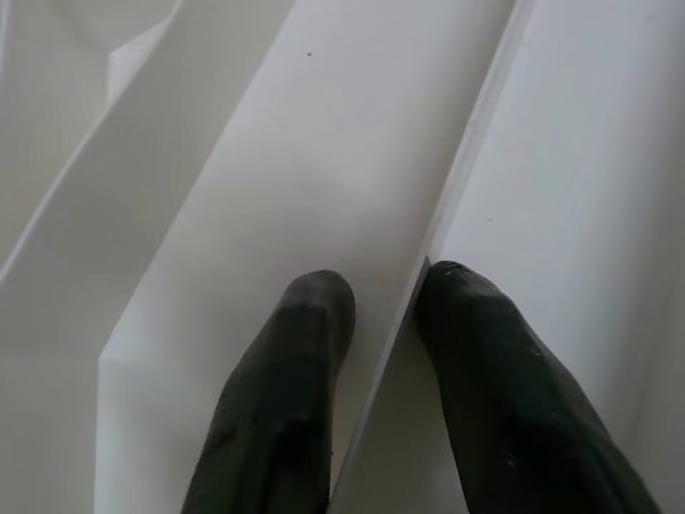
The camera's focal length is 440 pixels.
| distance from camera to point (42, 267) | 9.9 centimeters |
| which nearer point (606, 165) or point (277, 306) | point (277, 306) |
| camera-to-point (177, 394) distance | 11.4 centimeters |
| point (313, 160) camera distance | 13.3 centimeters |
